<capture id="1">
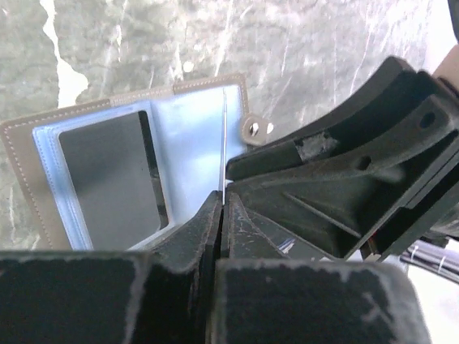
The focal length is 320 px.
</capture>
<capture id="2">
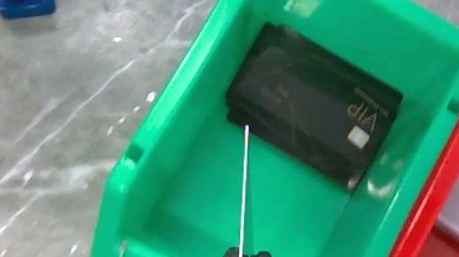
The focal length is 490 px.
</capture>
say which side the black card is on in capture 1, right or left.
left
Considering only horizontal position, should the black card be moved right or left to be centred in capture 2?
left
